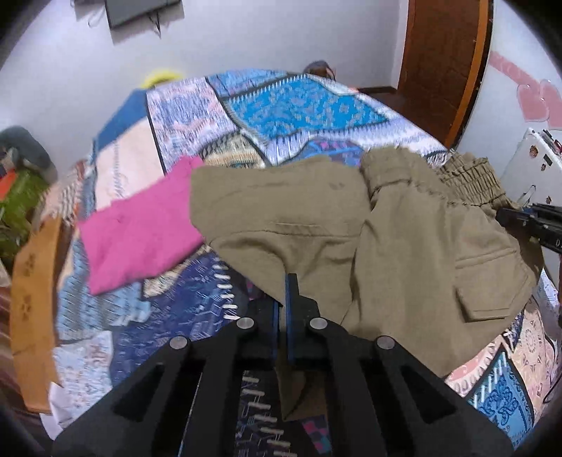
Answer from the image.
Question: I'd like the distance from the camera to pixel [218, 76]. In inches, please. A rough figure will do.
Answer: 19

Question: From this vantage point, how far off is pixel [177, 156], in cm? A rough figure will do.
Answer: 35

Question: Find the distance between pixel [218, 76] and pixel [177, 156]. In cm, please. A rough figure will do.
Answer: 31

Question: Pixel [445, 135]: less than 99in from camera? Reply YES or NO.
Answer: YES.

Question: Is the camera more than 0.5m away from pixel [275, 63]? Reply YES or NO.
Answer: YES.

